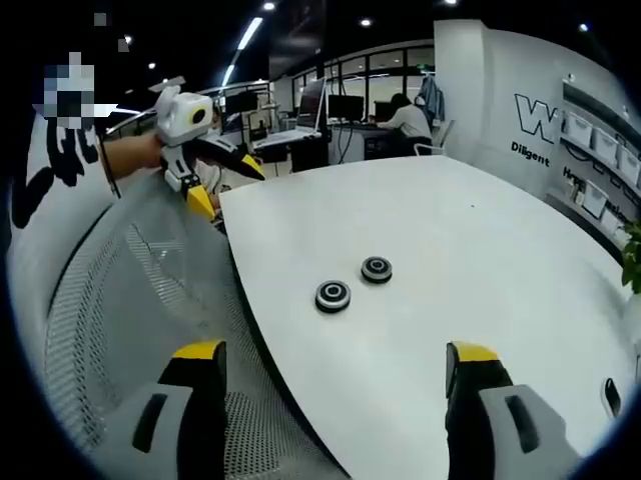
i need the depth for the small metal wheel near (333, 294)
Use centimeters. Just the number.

25.1

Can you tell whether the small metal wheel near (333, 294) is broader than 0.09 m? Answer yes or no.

No.

